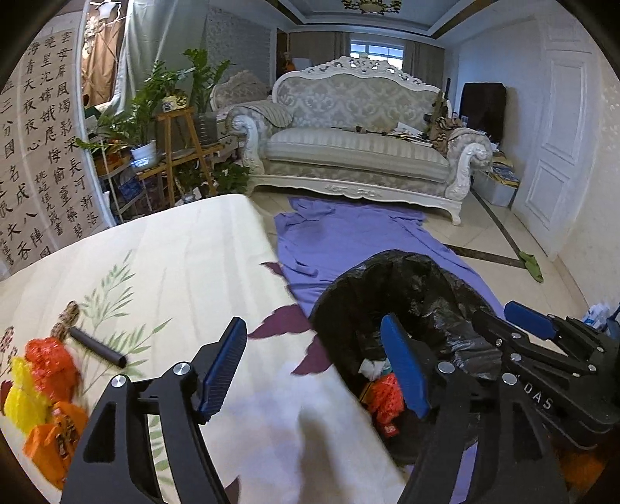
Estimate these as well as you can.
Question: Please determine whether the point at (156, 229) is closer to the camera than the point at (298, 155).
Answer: Yes.

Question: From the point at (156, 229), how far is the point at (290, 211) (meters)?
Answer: ~1.32 m.

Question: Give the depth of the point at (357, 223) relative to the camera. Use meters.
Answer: ~1.45 m.

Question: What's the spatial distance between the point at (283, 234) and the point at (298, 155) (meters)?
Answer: ~0.56 m.

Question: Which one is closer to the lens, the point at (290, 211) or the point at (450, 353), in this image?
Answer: The point at (450, 353).

